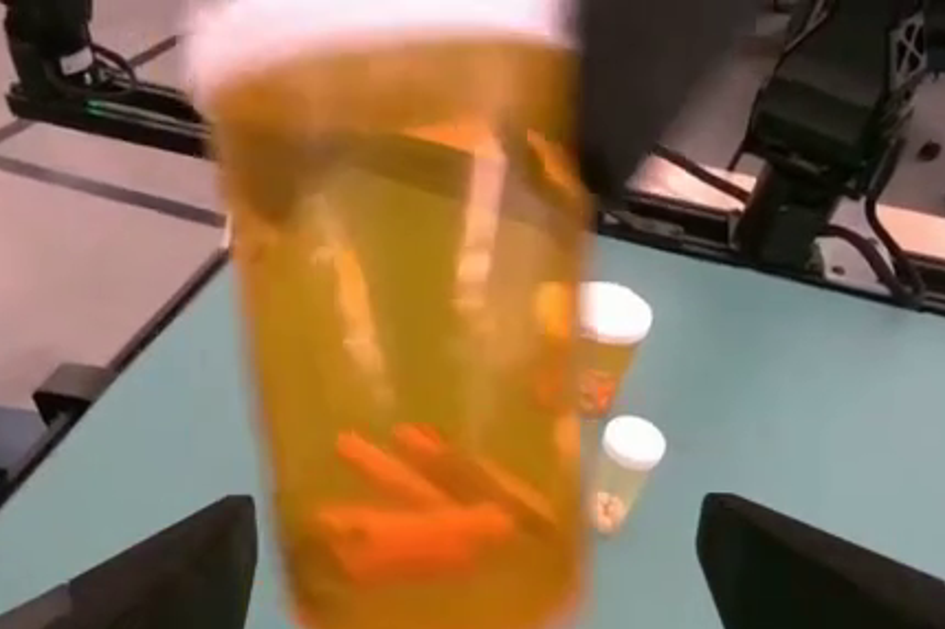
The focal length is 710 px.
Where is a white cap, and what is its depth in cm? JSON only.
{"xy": [631, 440], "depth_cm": 31.8}
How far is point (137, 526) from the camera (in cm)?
33.0
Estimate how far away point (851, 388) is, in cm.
43.3
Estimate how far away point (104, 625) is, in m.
0.065
